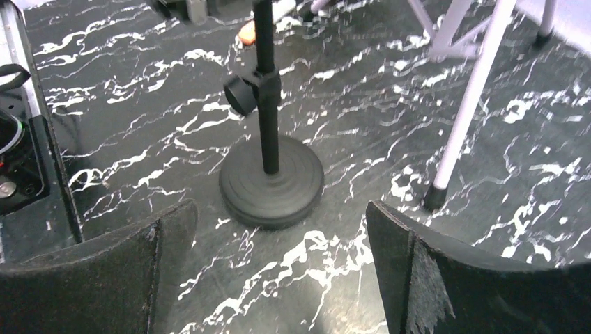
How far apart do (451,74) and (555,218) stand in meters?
0.220

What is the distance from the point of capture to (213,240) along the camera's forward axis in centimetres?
30.9

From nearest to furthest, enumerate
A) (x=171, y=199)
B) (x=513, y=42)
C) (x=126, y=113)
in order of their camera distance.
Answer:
(x=171, y=199) < (x=126, y=113) < (x=513, y=42)

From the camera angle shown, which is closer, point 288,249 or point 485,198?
point 288,249

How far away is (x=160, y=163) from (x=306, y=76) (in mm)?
223

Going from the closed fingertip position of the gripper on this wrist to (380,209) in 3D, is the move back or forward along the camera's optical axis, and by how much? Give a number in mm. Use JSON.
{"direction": "back", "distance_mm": 23}

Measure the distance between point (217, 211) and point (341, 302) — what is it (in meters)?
0.156

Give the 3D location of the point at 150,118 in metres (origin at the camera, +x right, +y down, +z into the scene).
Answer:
(-0.185, -0.066, 0.384)

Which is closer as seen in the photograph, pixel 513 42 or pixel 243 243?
pixel 243 243

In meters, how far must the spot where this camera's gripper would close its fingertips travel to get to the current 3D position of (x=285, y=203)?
0.156

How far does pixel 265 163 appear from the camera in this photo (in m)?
0.293

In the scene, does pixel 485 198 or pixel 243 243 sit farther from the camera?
pixel 485 198

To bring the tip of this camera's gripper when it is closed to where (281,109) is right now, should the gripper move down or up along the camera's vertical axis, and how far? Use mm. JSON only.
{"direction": "up", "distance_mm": 96}

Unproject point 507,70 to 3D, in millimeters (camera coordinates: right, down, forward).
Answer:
(301, -142, 426)

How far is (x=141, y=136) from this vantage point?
1.219 feet

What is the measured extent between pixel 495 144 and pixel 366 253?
218 mm

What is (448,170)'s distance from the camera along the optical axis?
0.978ft

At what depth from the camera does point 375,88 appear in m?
0.408

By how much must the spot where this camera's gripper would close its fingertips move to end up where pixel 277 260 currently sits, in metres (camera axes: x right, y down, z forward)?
(-0.010, 0.072, 0.151)

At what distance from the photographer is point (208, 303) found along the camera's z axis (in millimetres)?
281

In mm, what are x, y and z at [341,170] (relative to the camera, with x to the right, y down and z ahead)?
(53, 0, 348)

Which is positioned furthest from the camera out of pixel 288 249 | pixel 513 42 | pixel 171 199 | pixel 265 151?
pixel 513 42

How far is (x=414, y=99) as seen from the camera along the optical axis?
1.310ft

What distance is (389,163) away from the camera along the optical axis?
0.352m

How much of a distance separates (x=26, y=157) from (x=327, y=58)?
398 millimetres

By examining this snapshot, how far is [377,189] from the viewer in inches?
13.25

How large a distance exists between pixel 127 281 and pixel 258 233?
0.750 feet
